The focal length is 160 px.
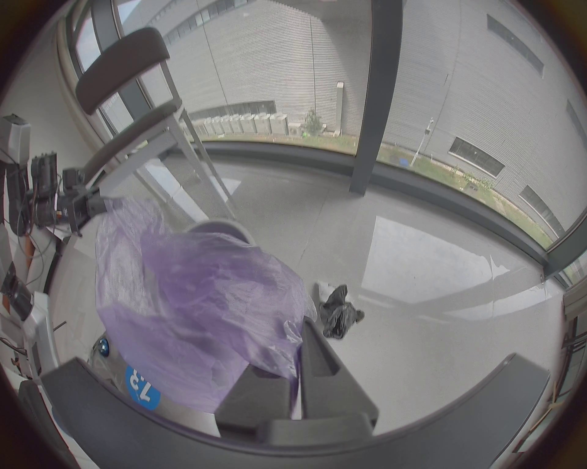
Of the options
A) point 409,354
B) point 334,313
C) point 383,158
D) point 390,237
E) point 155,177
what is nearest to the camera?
point 334,313

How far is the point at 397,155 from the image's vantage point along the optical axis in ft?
1.706

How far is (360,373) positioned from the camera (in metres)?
0.308

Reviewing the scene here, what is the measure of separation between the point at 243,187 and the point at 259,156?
0.669 feet

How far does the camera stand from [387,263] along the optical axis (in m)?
0.442

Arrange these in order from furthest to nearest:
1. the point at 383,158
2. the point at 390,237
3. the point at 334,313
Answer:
the point at 383,158 → the point at 390,237 → the point at 334,313

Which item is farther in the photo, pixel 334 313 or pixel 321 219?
pixel 321 219

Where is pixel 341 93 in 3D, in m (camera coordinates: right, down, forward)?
(0.172, -0.498, 0.431)

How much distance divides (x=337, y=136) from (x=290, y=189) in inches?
11.79

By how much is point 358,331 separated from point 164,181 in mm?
1315

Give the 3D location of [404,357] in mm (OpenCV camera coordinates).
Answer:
(303, 332, 306)

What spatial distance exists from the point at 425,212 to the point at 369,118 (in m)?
0.423

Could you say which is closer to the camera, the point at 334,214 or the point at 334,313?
the point at 334,313

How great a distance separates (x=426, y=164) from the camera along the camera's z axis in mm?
481

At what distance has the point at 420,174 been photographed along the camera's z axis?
0.526 m

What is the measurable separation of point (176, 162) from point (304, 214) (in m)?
1.083

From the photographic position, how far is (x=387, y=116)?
0.316m

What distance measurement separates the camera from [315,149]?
665 mm

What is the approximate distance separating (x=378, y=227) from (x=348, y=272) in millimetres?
197

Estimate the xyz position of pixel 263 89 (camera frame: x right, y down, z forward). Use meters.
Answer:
(-0.120, -0.606, 0.514)

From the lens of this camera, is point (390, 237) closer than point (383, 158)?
Yes

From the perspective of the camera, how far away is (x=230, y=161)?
0.812m

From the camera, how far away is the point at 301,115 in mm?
565
